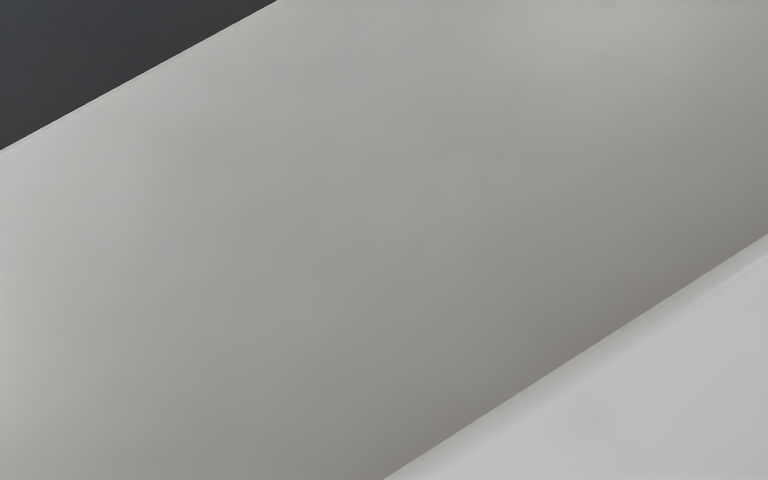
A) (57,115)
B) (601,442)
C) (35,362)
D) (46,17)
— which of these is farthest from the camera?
(57,115)

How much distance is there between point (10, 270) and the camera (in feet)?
0.53

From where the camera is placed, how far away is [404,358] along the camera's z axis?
13.0cm

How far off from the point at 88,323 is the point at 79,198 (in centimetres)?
3.6

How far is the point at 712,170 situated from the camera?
0.14 meters

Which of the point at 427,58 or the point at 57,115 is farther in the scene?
the point at 57,115

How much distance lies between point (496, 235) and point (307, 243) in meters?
0.04

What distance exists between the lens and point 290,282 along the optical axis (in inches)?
5.66

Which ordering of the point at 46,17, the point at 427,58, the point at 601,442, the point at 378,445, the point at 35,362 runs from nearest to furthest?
the point at 601,442
the point at 378,445
the point at 35,362
the point at 427,58
the point at 46,17

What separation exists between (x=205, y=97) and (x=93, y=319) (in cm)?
6.3

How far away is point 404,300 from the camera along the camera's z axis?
0.447ft

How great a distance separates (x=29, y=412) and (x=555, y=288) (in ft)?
0.35

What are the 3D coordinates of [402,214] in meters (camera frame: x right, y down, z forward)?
(0.004, -0.005, 0.147)

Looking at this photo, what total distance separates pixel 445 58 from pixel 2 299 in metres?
0.12

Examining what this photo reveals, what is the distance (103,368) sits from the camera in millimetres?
142

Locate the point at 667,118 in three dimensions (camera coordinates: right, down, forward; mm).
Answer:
(59, -25, 146)

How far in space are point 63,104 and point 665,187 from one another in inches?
55.97

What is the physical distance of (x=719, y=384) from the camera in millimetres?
68

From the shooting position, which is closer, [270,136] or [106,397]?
[106,397]

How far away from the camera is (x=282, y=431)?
127 mm

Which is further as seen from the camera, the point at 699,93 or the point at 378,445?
the point at 699,93

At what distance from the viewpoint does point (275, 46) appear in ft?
0.60

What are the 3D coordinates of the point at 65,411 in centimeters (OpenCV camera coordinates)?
(-6.3, 3.4, 13.9)
